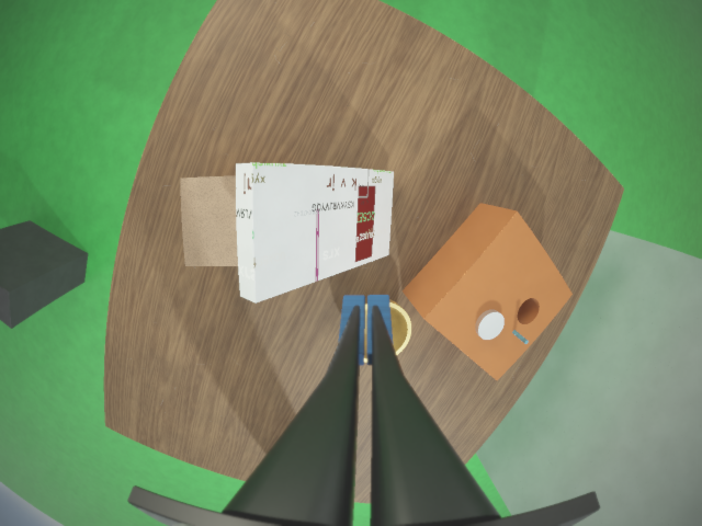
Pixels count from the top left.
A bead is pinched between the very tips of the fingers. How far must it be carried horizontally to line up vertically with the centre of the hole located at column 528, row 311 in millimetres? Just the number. 239
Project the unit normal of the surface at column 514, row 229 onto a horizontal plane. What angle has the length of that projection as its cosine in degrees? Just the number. 90
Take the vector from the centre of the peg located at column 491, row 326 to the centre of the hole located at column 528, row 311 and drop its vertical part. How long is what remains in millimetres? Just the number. 58
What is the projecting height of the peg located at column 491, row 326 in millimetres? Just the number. 8
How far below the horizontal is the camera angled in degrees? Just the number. 72
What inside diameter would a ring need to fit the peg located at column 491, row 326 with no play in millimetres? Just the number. 34
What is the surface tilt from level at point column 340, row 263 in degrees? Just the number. 47
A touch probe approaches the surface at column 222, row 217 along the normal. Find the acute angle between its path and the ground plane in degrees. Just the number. 90
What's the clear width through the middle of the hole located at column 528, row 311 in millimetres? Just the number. 34
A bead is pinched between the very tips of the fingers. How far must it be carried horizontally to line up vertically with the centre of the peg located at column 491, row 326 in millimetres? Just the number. 191
